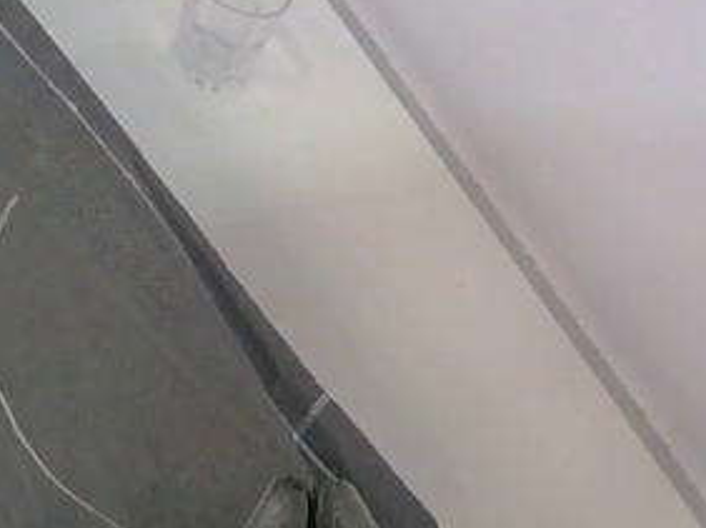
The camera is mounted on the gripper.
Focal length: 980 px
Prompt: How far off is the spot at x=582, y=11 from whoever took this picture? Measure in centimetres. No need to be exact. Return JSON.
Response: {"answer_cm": 80}

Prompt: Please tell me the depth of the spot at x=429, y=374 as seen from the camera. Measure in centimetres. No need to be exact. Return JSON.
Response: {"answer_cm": 76}

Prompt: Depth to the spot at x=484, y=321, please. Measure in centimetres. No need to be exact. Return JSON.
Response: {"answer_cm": 81}

